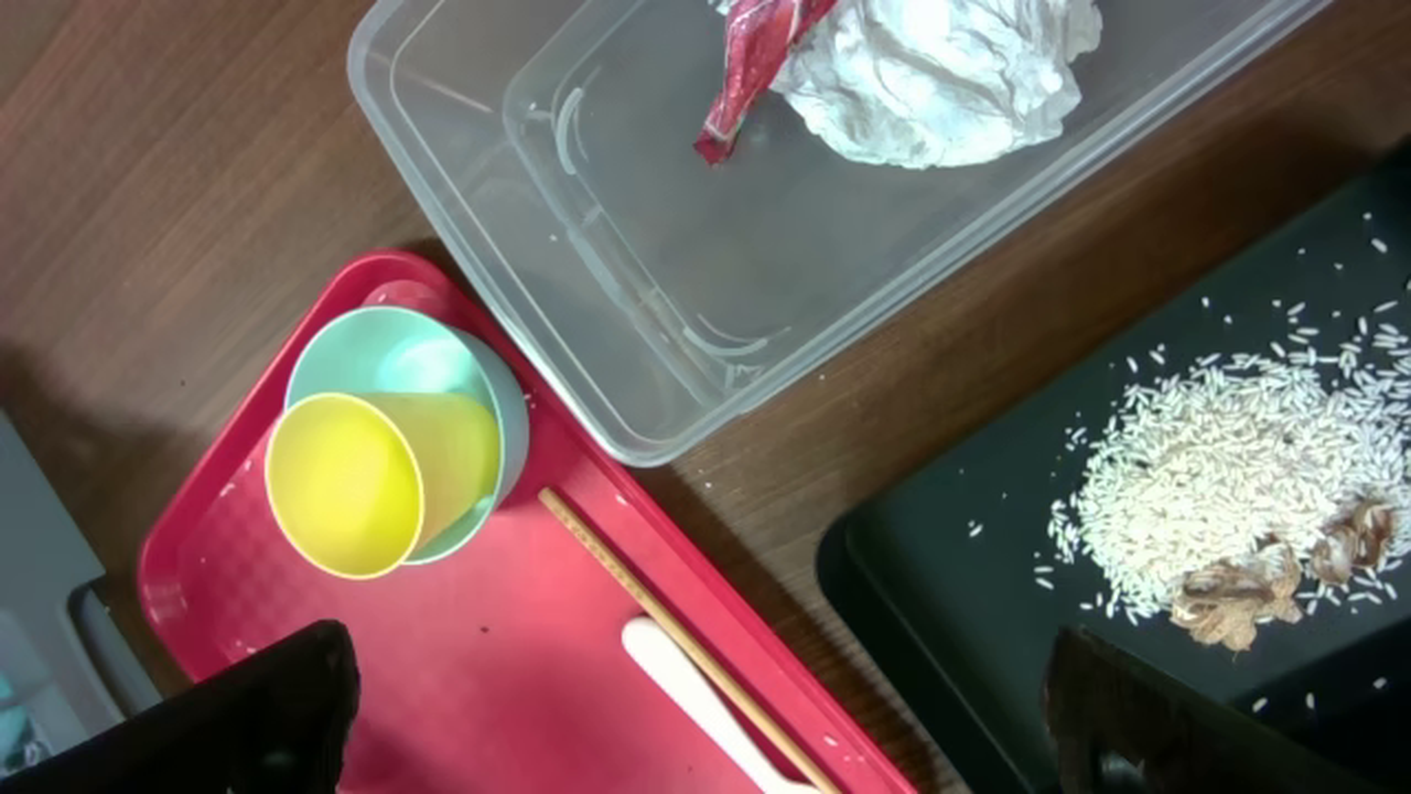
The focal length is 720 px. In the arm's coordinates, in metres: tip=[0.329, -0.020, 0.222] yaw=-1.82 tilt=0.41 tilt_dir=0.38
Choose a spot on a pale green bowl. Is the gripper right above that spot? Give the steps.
Pale green bowl: at (384, 349)
Where the gripper would land: (833, 424)
Offset right in the picture ≈ -0.215 m
Offset up in the picture ≈ 0.032 m
Picture right, in the arm's axes = (cos(yaw), sin(yaw)) = (cos(-1.82), sin(-1.82)) = (-0.247, -0.969)
Picture up, in the arm's axes = (-sin(yaw), cos(yaw)) = (0.969, -0.247)
Move = offset right * picture right + offset up * picture up = -0.215 * (-0.247, -0.969) + 0.032 * (0.969, -0.247) = (0.084, 0.200) m
New position = tip + move = (0.329, -0.020) + (0.084, 0.200) = (0.413, 0.180) m
Length of the move = sqrt(0.084^2 + 0.200^2) = 0.217 m
Lined up (within 0.02 m)? 0.217 >= 0.02, so no
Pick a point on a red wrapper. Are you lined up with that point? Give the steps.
Red wrapper: at (752, 58)
Where the gripper would land: (833, 424)
Offset right in the picture ≈ -0.032 m
Offset up in the picture ≈ 0.151 m
Picture right, in the arm's axes = (cos(yaw), sin(yaw)) = (cos(-1.82), sin(-1.82)) = (-0.247, -0.969)
Picture up, in the arm's axes = (-sin(yaw), cos(yaw)) = (0.969, -0.247)
Move = offset right * picture right + offset up * picture up = -0.032 * (-0.247, -0.969) + 0.151 * (0.969, -0.247) = (0.154, -0.006) m
New position = tip + move = (0.329, -0.020) + (0.154, -0.006) = (0.483, -0.026) m
Length of the move = sqrt(0.154^2 + (-0.006)^2) = 0.154 m
Lined up (within 0.02 m)? 0.154 >= 0.02, so no
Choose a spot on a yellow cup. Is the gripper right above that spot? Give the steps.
Yellow cup: at (380, 459)
Where the gripper would land: (833, 424)
Offset right in the picture ≈ -0.191 m
Offset up in the picture ≈ -0.015 m
Picture right, in the arm's axes = (cos(yaw), sin(yaw)) = (cos(-1.82), sin(-1.82)) = (-0.247, -0.969)
Picture up, in the arm's axes = (-sin(yaw), cos(yaw)) = (0.969, -0.247)
Move = offset right * picture right + offset up * picture up = -0.191 * (-0.247, -0.969) + (-0.015) * (0.969, -0.247) = (0.033, 0.189) m
New position = tip + move = (0.329, -0.020) + (0.033, 0.189) = (0.362, 0.169) m
Length of the move = sqrt(0.033^2 + 0.189^2) = 0.192 m
Lined up (within 0.02 m)? 0.192 >= 0.02, so no
